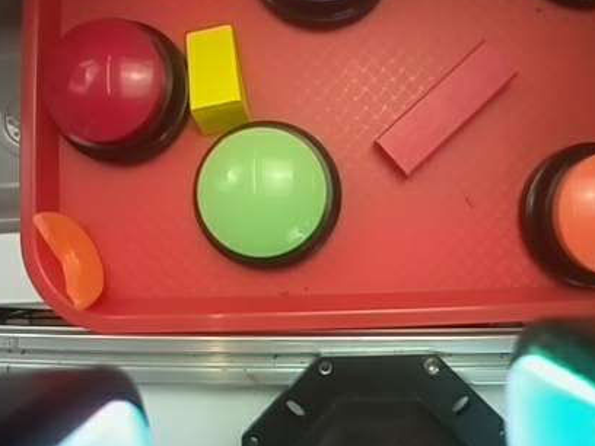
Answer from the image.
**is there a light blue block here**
no

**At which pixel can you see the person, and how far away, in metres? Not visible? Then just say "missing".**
missing

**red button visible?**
yes

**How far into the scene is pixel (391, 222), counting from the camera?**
Approximately 0.288 m.

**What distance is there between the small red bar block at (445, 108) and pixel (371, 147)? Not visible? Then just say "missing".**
They're about 0.050 m apart.

